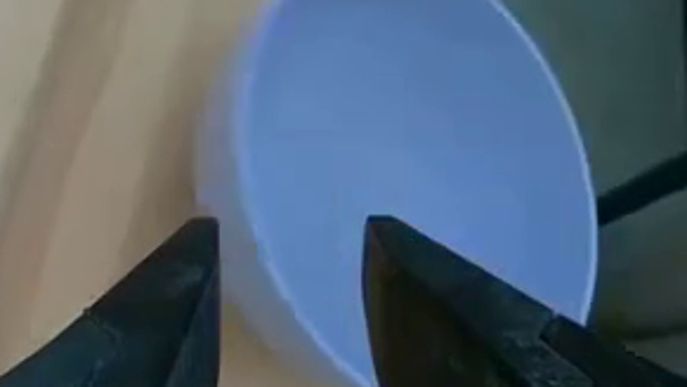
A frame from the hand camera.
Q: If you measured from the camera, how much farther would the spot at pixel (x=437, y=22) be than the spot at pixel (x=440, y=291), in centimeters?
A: 20.0 centimeters
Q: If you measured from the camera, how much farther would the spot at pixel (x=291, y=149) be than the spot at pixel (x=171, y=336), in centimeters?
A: 20.9 centimeters
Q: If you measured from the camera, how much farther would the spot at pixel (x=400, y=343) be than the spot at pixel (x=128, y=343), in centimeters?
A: 2.5 centimeters
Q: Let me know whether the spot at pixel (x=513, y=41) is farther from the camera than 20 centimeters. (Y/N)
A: Y
